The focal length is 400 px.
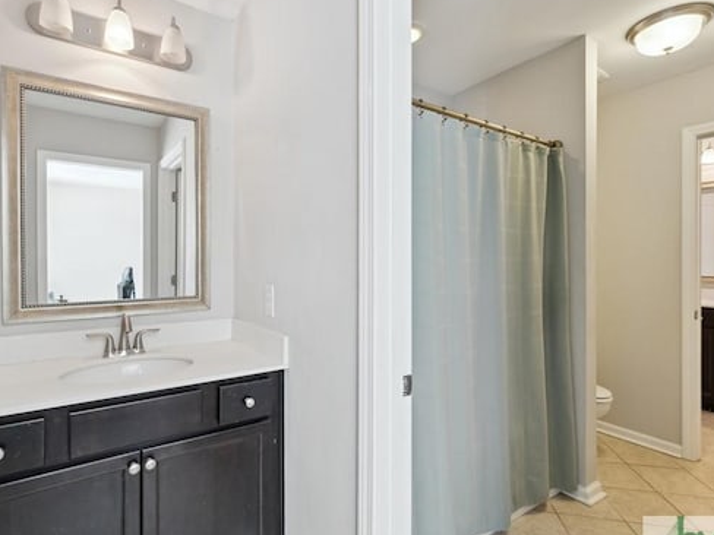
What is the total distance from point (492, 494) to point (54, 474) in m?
1.69

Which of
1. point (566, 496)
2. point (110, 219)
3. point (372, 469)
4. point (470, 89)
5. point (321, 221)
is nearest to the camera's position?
point (372, 469)

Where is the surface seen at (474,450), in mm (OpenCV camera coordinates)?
(503, 800, 1776)

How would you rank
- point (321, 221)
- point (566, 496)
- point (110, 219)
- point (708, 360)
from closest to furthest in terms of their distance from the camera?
point (321, 221) → point (110, 219) → point (566, 496) → point (708, 360)

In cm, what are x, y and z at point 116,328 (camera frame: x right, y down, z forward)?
(-103, 26, 160)

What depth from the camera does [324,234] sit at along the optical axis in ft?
4.02

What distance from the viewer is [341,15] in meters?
1.16

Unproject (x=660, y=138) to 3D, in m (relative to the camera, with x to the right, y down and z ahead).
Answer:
(2.01, -0.87, 2.82)

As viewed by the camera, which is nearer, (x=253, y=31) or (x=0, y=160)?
(x=0, y=160)

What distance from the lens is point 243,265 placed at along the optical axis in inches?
70.0

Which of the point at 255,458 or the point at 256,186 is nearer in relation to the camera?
the point at 255,458

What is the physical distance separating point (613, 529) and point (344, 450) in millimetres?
1597

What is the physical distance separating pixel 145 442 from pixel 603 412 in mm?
2694

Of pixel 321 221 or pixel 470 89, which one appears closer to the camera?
pixel 321 221

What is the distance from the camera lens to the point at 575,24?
2.15 meters

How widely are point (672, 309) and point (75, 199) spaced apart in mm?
3441

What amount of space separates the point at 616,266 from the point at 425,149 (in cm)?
222

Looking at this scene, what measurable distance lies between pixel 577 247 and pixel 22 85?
2.64 meters

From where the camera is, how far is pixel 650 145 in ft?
9.42

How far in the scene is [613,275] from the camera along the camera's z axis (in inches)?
120

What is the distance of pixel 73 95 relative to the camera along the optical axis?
1.50m

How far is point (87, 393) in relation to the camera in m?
1.09

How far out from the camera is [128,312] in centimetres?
163
